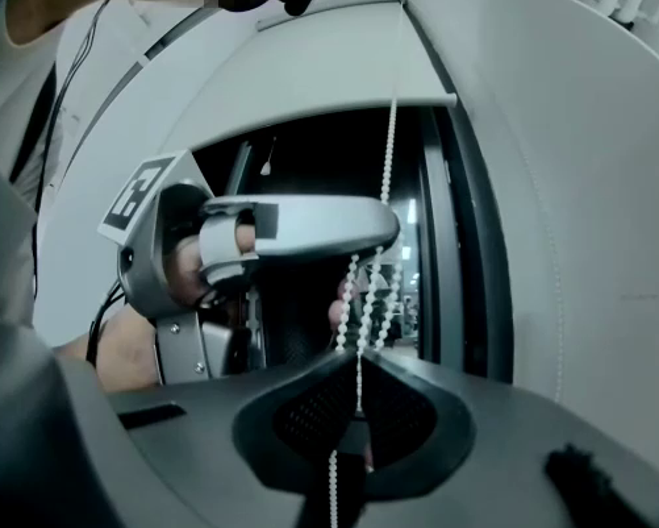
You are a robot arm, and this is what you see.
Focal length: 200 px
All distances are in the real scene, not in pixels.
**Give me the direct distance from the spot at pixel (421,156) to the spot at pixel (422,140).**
2.9 cm

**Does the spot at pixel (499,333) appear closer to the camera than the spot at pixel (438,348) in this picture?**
Yes

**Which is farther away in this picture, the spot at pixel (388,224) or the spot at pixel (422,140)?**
The spot at pixel (422,140)

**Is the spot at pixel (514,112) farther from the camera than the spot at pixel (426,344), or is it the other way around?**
The spot at pixel (426,344)

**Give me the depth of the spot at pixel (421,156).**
29.2 cm

